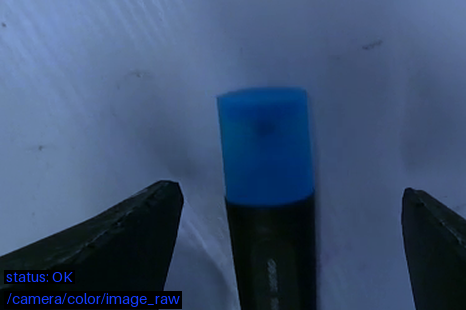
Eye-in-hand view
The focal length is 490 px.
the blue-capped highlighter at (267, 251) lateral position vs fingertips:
0.6 cm left
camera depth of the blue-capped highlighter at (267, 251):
15.2 cm
